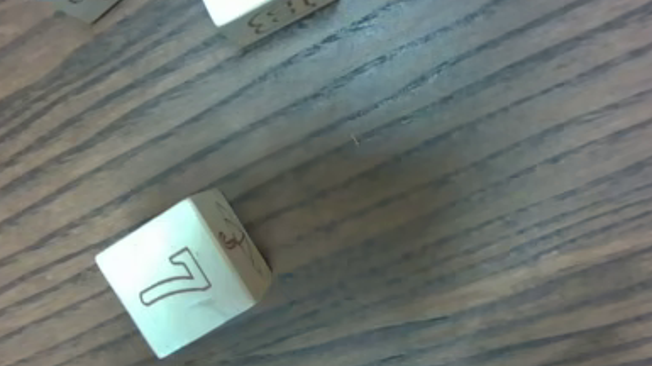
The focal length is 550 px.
Q1. What is the distance between the camera and the spot at pixel x=337, y=321?
(1) 0.157 m (2) 0.077 m
A1. 1

Q2. Determine the distance from the spot at pixel x=368, y=85 to the spot at pixel x=576, y=200.
(1) 0.064 m (2) 0.135 m
A2. 1

Q3. What is the distance between the camera and the spot at pixel x=44, y=9?
(1) 0.238 m (2) 0.155 m
A3. 2

Q4. distance camera the spot at pixel x=425, y=265
(1) 0.085 m (2) 0.047 m (3) 0.155 m (4) 0.026 m
A4. 3

